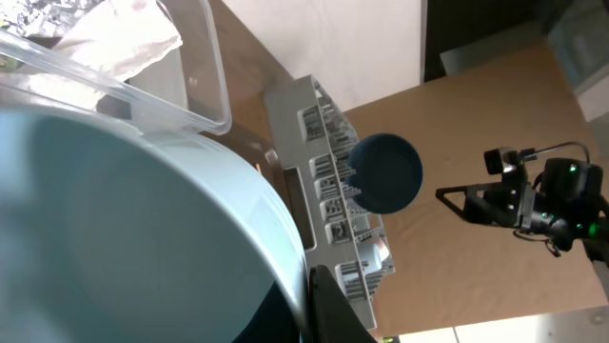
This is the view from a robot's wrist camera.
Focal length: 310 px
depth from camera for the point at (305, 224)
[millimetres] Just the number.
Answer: 548
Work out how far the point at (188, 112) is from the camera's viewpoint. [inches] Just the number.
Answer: 7
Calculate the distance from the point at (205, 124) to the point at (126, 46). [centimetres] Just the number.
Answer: 7
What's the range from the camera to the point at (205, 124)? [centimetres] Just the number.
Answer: 21
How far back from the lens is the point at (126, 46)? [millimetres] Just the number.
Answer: 197
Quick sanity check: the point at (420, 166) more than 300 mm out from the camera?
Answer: yep
